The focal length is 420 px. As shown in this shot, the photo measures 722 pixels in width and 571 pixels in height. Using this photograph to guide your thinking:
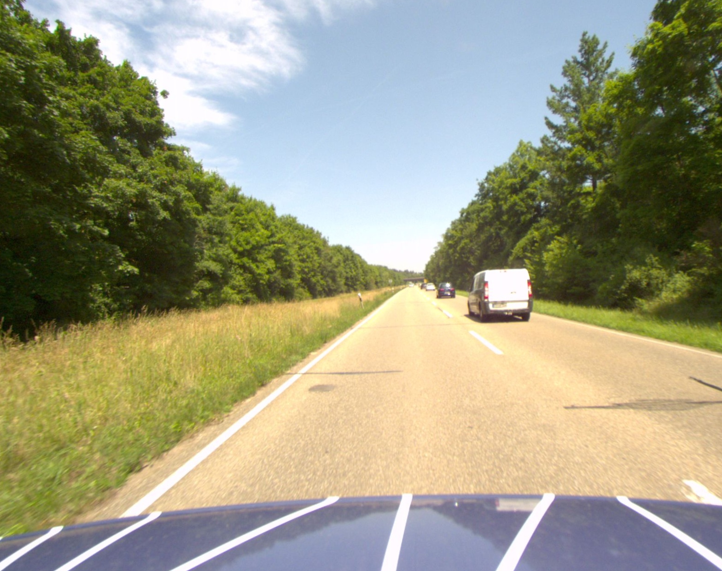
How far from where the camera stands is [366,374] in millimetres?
7839

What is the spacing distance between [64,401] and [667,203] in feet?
75.1

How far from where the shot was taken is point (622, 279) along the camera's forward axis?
1808 centimetres

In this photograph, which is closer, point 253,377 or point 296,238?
point 253,377

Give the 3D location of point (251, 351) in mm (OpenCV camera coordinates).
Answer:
(-2650, 1642, 10773)

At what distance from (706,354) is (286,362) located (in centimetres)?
844

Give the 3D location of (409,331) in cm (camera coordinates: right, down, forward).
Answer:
(175, 160, 1451)

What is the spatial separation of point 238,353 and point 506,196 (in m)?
43.0

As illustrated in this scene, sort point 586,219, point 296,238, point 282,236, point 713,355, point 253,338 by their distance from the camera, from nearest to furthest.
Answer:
1. point 713,355
2. point 253,338
3. point 586,219
4. point 282,236
5. point 296,238

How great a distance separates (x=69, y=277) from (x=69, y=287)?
3903 millimetres

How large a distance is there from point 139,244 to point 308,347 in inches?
713

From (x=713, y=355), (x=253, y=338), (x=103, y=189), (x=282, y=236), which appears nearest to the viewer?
(x=713, y=355)

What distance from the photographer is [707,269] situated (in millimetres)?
13055

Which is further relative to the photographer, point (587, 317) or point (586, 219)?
point (586, 219)

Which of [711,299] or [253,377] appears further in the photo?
[711,299]

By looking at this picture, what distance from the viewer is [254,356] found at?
34.6 ft

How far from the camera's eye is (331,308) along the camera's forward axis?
75.9 ft

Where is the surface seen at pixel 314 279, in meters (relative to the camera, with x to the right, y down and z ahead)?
(-7.35, -1.01, 72.22)

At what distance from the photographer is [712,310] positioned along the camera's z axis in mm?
12998

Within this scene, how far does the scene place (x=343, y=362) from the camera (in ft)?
29.6

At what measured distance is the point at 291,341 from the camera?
12.9 meters

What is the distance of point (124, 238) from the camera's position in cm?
2435

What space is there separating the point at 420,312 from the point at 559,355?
46.2 feet
